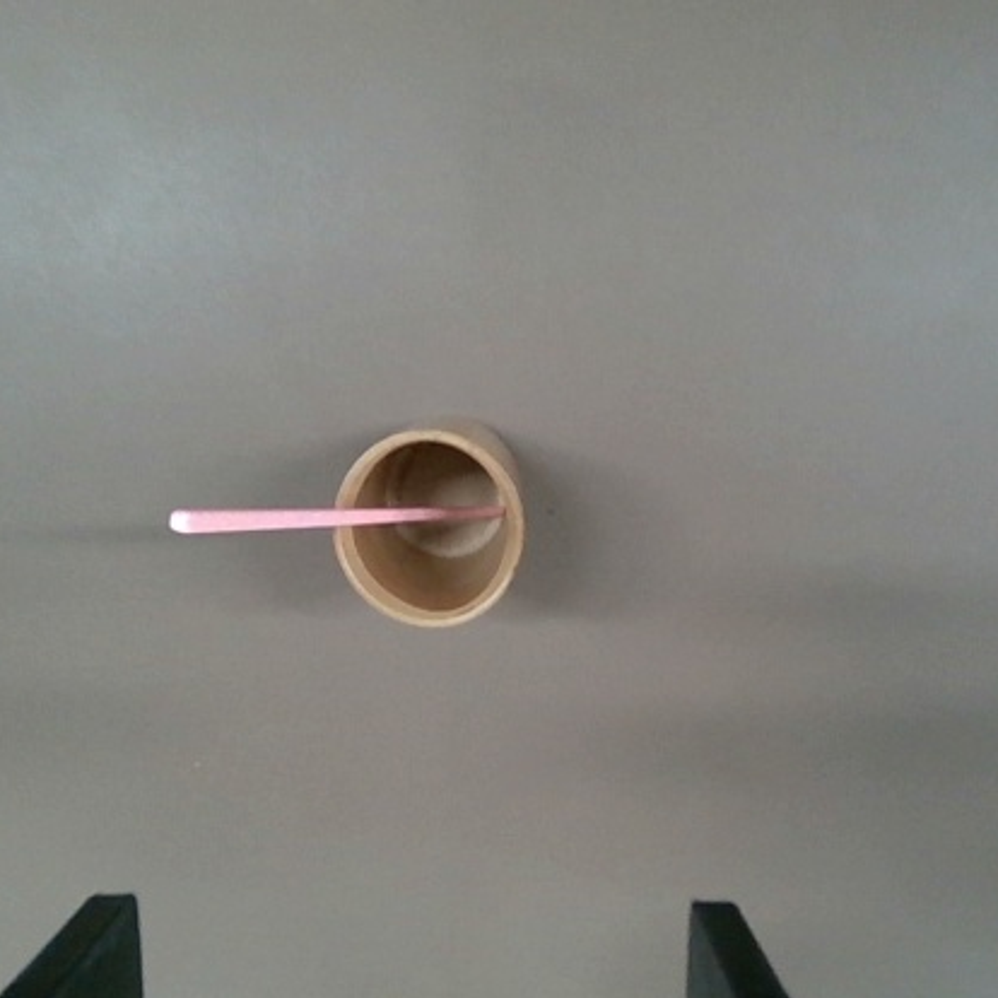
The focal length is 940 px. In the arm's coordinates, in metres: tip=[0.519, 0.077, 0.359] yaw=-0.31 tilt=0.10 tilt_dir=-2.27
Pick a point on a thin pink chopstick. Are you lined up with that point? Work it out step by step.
Thin pink chopstick: at (290, 519)
Where the gripper would land: (476, 606)
Offset right in the picture: about -0.071 m
Offset up in the picture: about 0.041 m
Picture right, in the arm's axes = (cos(yaw), sin(yaw)) = (cos(-0.31), sin(-0.31)) = (0.952, -0.305)
Picture up, in the arm's axes = (-sin(yaw), cos(yaw)) = (0.305, 0.952)
Move = offset right * picture right + offset up * picture up = -0.071 * (0.952, -0.305) + 0.041 * (0.305, 0.952) = (-0.055, 0.061) m
New position = tip + move = (0.519, 0.077) + (-0.055, 0.061) = (0.464, 0.138) m
Length of the move = sqrt((-0.055)^2 + 0.061^2) = 0.082 m
Lined up (within 0.02 m)? 0.082 >= 0.02, so no
